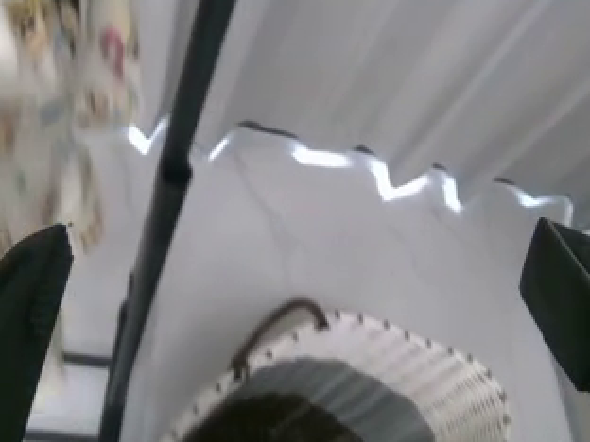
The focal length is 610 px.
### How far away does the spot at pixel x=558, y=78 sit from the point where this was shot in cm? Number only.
124

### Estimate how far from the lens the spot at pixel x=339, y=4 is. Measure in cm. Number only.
112

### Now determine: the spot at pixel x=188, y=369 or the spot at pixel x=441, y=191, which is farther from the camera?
spot at pixel x=441, y=191

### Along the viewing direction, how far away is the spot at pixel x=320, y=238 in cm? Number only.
138

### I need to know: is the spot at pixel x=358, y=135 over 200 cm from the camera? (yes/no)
No.

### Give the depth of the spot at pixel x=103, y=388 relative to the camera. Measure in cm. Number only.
106

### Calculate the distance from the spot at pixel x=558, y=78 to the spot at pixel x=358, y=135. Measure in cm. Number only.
43

